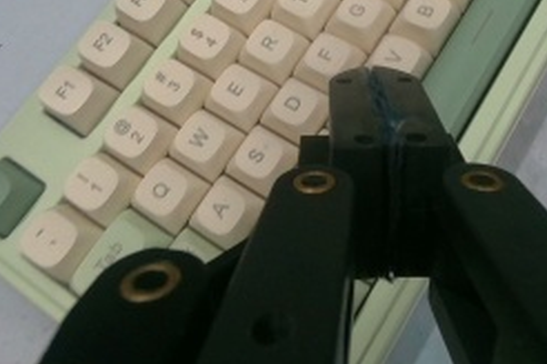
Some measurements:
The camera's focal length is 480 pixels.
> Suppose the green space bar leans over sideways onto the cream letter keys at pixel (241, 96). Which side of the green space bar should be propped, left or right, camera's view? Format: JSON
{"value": "left"}
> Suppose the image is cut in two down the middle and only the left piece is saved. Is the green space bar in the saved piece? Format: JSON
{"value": "no"}
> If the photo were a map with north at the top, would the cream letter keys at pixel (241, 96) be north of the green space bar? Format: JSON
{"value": "no"}
